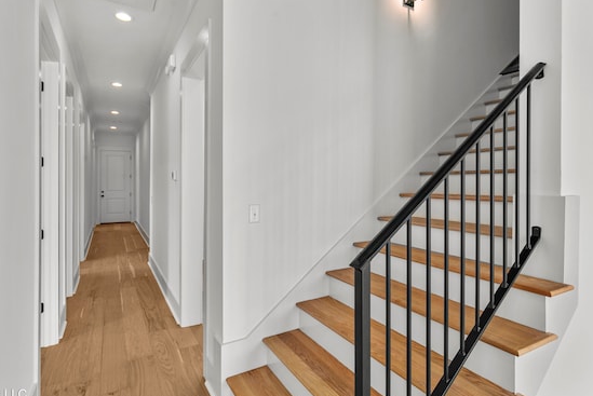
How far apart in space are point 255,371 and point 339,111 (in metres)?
1.75

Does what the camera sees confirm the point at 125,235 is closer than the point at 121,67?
No

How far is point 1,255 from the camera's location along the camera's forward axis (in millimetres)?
1326

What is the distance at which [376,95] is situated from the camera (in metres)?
2.52

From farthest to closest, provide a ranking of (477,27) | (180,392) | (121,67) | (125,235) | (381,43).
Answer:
(125,235)
(121,67)
(477,27)
(381,43)
(180,392)

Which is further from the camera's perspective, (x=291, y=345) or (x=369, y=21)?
(x=369, y=21)

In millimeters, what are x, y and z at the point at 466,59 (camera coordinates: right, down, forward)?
(1534, -1261, 3088)

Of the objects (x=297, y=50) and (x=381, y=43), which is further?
(x=381, y=43)

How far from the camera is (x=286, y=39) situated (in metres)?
2.08

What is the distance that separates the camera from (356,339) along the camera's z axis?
109cm

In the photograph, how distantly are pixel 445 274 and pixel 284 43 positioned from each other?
161 centimetres

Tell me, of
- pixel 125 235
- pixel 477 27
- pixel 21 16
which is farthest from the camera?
pixel 125 235

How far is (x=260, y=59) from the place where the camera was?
6.52ft

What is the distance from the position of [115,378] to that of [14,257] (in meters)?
1.19

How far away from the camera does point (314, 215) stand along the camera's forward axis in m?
2.26

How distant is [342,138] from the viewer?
2361mm

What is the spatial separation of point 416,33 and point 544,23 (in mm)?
1295

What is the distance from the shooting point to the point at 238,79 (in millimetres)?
1909

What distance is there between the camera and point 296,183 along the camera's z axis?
2.17 meters

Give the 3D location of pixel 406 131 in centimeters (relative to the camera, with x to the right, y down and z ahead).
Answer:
(88, -54, 272)

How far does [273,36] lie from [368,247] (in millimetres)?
1532

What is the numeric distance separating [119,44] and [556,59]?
3778mm

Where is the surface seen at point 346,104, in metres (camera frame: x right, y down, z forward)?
(0.35, -0.67, 2.36)
